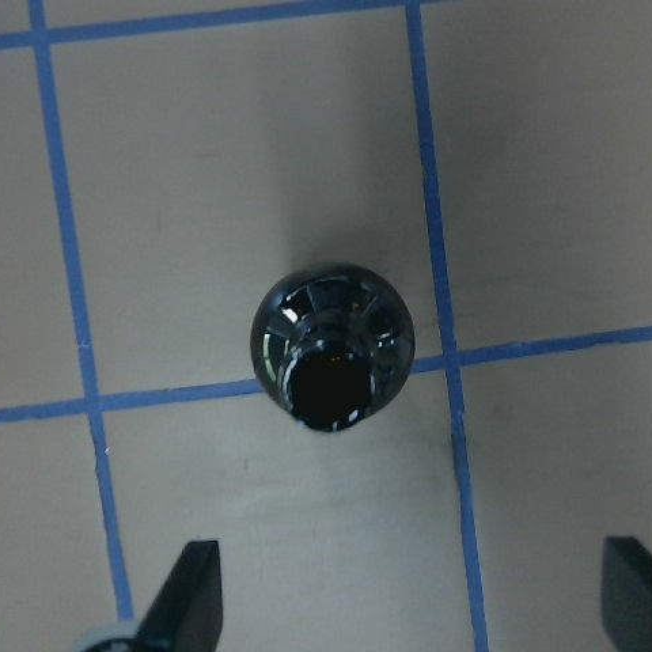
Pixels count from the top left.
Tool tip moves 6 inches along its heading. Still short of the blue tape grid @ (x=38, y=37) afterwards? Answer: yes
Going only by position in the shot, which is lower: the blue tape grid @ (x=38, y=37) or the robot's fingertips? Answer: the robot's fingertips
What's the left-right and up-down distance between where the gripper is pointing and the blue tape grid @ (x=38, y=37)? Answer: 8.6 inches to the left / 8.6 inches up
